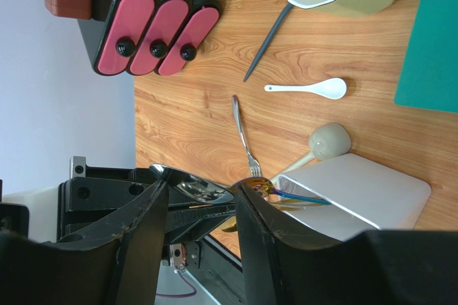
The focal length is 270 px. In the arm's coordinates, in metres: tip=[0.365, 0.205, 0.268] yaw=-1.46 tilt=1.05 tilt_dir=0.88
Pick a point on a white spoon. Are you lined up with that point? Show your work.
White spoon: at (330, 88)
Spot straight below the gripper: (377, 136)
Offset right in the image ≈ -0.054 m
Offset up in the image ≈ 0.053 m
Image right, in the arm's axes = (cos(yaw), sin(yaw)) = (cos(-1.46), sin(-1.46)) = (0.111, -0.994)
Image up, in the arm's axes = (-sin(yaw), cos(yaw)) = (0.994, 0.111)
Move = offset right × image right + offset up × image up = -0.054 × (0.111, -0.994) + 0.053 × (0.994, 0.111) = (0.047, 0.060) m
Target = tip + move = (0.365, 0.205) + (0.047, 0.060) = (0.412, 0.265) m
Distance to move = √(0.047² + 0.060²) = 0.076 m
Lined up (within 0.02 m)? 0.076 ≥ 0.02, so no
